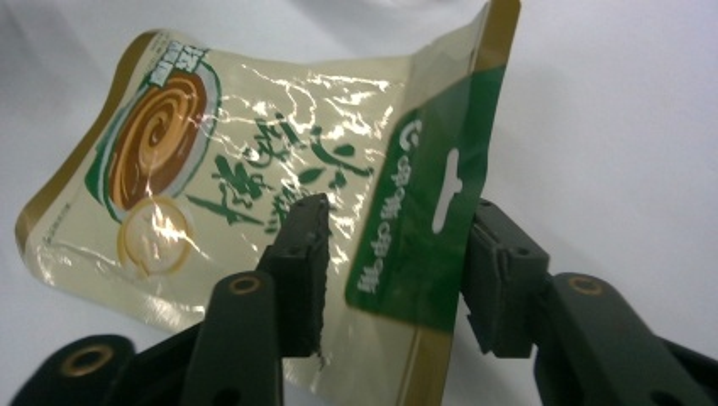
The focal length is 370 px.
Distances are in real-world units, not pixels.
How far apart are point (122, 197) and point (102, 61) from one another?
0.321 feet

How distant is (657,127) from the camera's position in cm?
13.6

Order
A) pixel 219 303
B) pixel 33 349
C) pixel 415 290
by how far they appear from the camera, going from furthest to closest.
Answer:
pixel 33 349 → pixel 415 290 → pixel 219 303

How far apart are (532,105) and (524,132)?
13mm

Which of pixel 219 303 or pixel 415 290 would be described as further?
pixel 415 290

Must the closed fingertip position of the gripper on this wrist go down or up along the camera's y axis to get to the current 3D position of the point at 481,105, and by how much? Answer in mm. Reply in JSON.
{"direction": "up", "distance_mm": 35}

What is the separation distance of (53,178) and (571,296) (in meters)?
0.190

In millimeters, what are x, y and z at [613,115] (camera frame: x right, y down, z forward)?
(98, -33, 140)

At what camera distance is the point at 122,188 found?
0.456 feet

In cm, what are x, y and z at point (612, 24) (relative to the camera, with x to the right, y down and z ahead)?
(10.9, -7.6, 15.6)

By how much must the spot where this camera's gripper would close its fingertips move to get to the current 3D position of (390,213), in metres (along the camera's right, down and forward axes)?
(0.002, -0.003, 0.013)

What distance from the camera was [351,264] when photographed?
0.413ft

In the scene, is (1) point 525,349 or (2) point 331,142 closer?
(1) point 525,349

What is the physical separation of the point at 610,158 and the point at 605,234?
30 mm

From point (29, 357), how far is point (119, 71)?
0.122 metres

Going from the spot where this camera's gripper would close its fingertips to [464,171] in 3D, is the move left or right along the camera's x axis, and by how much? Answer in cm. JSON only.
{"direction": "right", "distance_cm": 1.8}

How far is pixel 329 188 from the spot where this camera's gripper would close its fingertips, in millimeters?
32

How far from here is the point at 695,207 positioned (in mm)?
123

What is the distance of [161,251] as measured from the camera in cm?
13.1

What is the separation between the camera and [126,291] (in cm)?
13.3

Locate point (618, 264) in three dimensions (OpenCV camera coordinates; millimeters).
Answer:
(85, 20, 119)

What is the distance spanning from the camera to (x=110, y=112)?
0.519ft

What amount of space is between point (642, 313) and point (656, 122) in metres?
0.072

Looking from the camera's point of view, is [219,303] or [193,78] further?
[193,78]

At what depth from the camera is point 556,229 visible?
126 mm

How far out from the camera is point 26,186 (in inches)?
6.45

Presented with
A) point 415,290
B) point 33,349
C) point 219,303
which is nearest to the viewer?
point 219,303
